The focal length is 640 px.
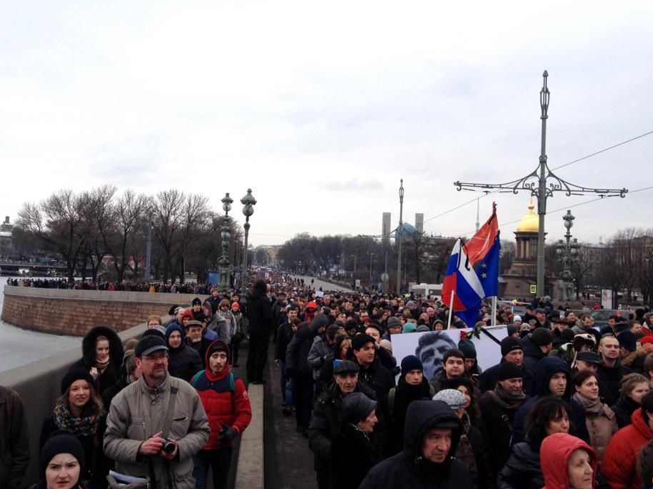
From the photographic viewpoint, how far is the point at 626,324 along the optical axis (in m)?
10.6

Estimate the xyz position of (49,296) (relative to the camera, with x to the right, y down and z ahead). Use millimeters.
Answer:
(-23761, 4446, 54473)

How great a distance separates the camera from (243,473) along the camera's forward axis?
22.4 feet

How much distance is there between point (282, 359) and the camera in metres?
12.6

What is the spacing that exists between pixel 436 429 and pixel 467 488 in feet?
1.21

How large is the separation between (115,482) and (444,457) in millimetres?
2173

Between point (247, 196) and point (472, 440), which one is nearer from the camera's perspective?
point (472, 440)

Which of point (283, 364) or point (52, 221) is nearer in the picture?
point (283, 364)

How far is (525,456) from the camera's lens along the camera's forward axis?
12.9ft

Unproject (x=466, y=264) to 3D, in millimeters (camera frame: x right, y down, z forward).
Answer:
(2383, 348, 10832)

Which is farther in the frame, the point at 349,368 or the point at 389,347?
the point at 389,347

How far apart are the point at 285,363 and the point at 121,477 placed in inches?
235

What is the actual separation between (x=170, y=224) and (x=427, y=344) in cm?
6667

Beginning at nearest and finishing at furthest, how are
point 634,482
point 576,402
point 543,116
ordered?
point 634,482 < point 576,402 < point 543,116

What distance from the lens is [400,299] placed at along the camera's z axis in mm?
22936

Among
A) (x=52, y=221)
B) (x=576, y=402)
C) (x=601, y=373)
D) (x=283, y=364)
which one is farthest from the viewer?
(x=52, y=221)

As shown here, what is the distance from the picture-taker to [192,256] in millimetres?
73334

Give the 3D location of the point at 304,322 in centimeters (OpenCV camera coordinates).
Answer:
(-34, 121, 983)

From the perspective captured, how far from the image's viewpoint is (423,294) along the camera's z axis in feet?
194

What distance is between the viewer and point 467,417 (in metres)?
4.60

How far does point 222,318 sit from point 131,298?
137 feet

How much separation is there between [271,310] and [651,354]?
6.76m

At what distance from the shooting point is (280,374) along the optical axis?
46.9 feet
